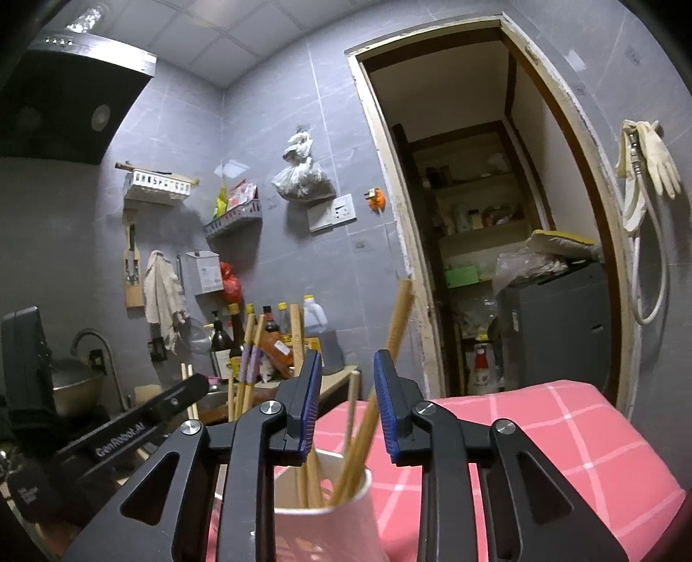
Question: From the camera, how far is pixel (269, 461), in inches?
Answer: about 2.5 inches

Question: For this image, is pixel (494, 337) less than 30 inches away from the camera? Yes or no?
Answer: no

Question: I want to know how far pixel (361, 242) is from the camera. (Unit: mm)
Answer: about 832 millimeters

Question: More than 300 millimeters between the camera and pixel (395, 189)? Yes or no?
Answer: yes

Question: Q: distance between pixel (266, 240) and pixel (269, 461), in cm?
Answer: about 100.4 centimeters

